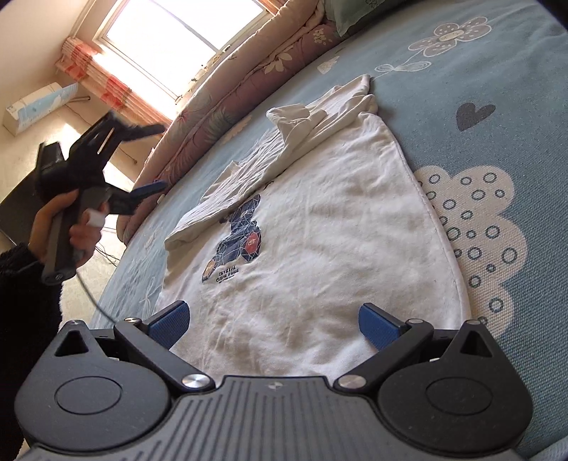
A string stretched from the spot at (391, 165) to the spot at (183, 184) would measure 36.6 inches.
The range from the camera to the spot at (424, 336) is 3.0 inches.
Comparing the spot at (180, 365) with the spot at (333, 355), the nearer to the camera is the spot at (180, 365).
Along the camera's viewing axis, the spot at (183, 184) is 38.8 inches out.
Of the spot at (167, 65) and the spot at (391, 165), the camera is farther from the spot at (167, 65).
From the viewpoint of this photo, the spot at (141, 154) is 100.6 inches away.
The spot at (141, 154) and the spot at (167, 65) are 40.7 inches apart.
